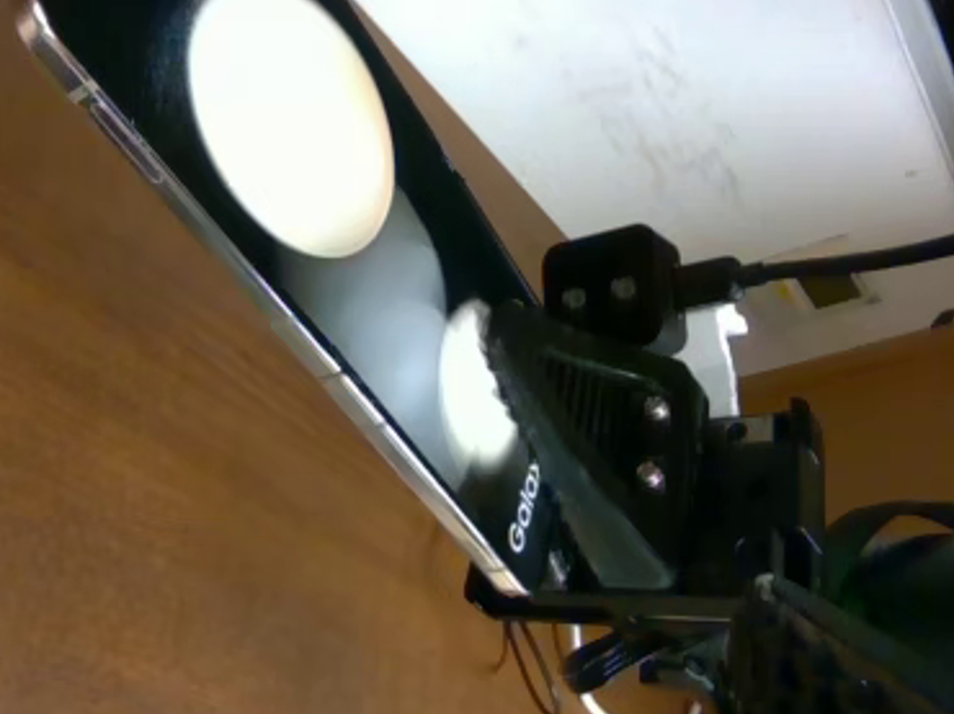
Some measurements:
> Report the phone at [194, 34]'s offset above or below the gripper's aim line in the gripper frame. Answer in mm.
up by 54 mm
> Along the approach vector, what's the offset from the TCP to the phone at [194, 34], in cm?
approximately 7.6 cm
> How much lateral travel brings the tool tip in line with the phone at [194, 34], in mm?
left by 26 mm
